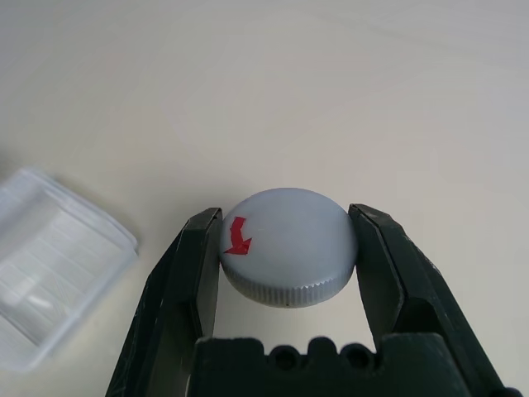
Prompt: Estimate the round grey cap's real width, not how big it looks in the image. A rough figure will do. Reply in plain English.
Response: Somewhere near 5cm.

Prompt: Tell me the distance from the viewpoint to the round grey cap. A rough figure will do. Reply in plain English.
Response: About 11cm.

